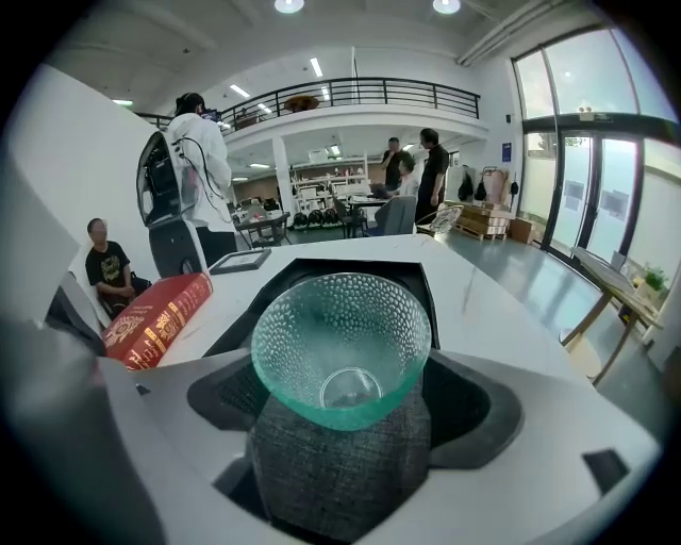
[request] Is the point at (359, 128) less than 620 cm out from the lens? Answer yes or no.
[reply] yes
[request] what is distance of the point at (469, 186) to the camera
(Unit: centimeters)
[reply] 319.1 cm
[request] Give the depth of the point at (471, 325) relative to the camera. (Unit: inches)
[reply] 6.6 in
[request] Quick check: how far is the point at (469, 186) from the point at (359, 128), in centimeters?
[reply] 311.2 cm
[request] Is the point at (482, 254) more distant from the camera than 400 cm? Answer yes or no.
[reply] no
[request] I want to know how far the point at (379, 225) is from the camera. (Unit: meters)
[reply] 1.387 m
